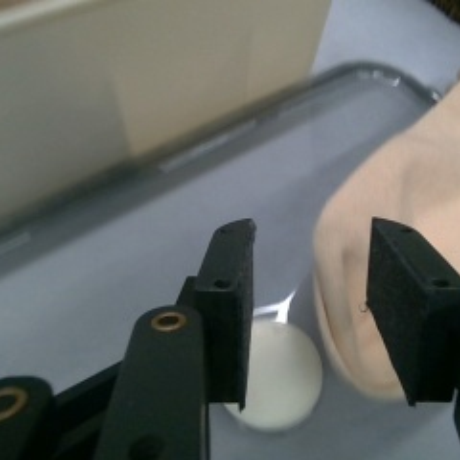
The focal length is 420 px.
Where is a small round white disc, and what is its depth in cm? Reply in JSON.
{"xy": [284, 391], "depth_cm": 13.2}
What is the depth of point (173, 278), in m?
0.154
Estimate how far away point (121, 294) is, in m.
0.150
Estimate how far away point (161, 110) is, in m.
0.163
